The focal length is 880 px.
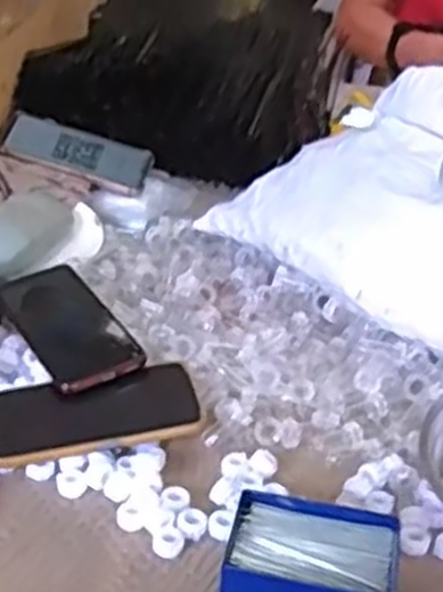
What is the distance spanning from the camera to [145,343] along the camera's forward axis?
75.2 cm

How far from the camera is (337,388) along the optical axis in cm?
73.8

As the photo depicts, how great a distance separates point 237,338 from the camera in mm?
795

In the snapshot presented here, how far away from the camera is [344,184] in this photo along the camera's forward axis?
2.665 ft

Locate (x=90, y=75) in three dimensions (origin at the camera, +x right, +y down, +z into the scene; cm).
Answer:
(-15.3, -25.0, 107.1)

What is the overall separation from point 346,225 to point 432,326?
4.69 inches

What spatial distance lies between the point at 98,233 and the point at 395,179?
0.31 metres

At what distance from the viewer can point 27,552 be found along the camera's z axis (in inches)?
23.25

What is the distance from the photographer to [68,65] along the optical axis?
1.09 meters

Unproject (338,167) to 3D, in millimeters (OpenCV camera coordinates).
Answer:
(107, -114, 838)

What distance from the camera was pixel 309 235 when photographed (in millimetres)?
815

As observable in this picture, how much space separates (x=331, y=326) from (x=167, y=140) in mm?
356

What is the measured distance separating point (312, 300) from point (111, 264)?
20.7cm

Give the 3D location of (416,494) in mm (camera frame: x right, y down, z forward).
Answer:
(146, 148, 649)

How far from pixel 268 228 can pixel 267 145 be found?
21.7 centimetres

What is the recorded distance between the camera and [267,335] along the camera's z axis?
78.0cm

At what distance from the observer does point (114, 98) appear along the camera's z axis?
106.0cm
